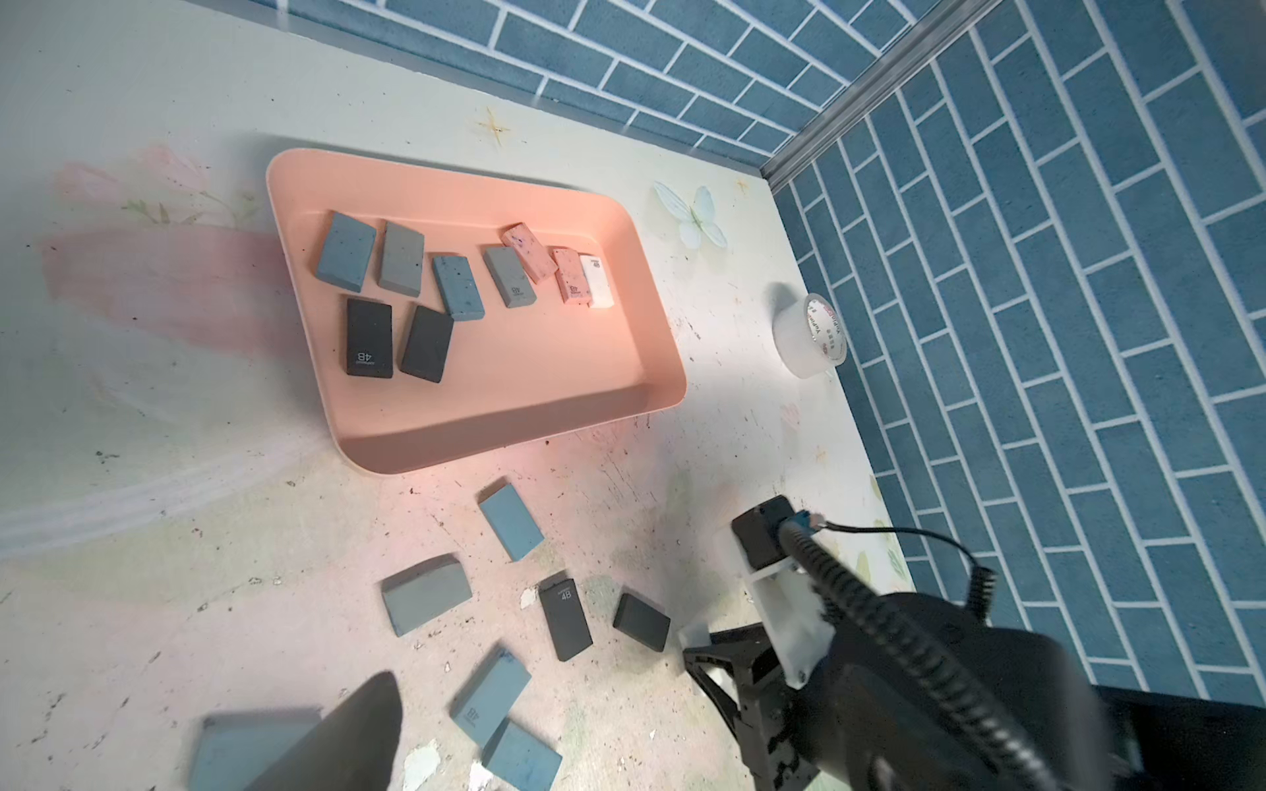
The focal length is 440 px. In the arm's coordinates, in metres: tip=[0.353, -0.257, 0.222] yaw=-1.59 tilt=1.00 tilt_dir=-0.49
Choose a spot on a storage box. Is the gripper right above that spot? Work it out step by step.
Storage box: pixel (506, 427)
Spot straight below the gripper: (405, 638)
Gap right in the image ≈ 0.046 m
Gap up in the image ≈ 0.130 m
Image right, in the arm's axes = (cos(yaw), sin(yaw)) = (cos(-1.59), sin(-1.59)) = (-0.019, -1.000)
Image up, in the arm's axes = (-sin(yaw), cos(yaw)) = (1.000, -0.019)
Move = gap right · image right + gap up · image up = 0.046 · (-0.019, -1.000) + 0.130 · (1.000, -0.019) = (0.129, -0.048) m
New position = tip + move = (0.353, -0.257) + (0.129, -0.048) = (0.482, -0.305) m
Distance to move = √(0.129² + (-0.048)²) = 0.138 m
Lined up (within 0.02 m)? 0.138 ≥ 0.02, so no
